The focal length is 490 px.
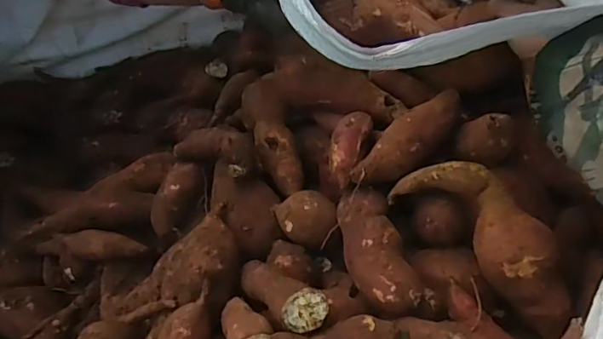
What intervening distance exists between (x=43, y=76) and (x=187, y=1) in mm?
417

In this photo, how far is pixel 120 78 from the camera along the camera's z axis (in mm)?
938

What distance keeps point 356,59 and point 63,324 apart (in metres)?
0.472

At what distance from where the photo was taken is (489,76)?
594 mm

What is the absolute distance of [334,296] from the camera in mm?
570

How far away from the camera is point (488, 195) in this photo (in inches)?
20.85

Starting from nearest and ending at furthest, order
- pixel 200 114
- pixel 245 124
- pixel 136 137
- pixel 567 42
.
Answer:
pixel 567 42, pixel 245 124, pixel 200 114, pixel 136 137

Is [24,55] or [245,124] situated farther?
[24,55]

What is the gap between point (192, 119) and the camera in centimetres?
79.2

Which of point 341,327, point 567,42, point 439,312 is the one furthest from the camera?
point 439,312

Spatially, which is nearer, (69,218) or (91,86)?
(69,218)

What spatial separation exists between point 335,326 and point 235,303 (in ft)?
0.352

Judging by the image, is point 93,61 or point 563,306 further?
point 93,61

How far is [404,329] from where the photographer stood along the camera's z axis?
0.466 meters

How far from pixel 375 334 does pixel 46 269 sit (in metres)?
0.469

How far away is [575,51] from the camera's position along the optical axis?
0.377 meters

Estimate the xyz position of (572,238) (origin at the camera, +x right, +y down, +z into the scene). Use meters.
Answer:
(0.303, 0.077, 0.553)

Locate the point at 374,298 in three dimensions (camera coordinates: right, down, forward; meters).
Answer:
(0.071, 0.127, 0.486)

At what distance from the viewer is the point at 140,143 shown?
0.894m

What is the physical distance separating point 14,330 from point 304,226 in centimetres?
38.8

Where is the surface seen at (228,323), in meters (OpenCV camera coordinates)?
(-0.071, 0.149, 0.481)

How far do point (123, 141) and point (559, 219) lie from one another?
2.300ft

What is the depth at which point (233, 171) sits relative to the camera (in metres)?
0.576
